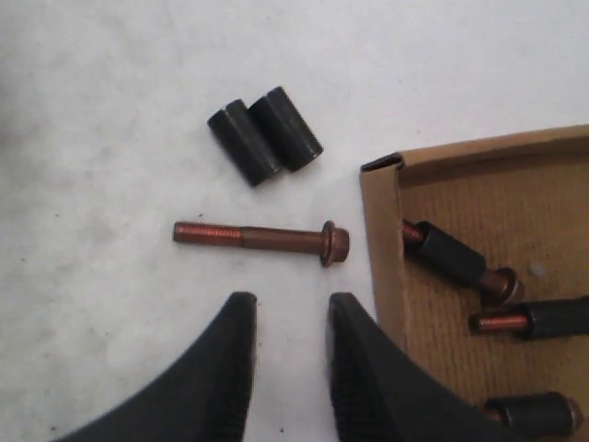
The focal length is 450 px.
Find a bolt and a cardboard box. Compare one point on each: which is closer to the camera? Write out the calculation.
Bolt: at (329, 243), depth ≈ 19.5 cm
Cardboard box: at (510, 195), depth ≈ 23.4 cm
Depths: 19.5 < 23.4
Closer: bolt
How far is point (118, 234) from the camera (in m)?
0.186
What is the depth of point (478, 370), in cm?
22.4
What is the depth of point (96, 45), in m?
0.188
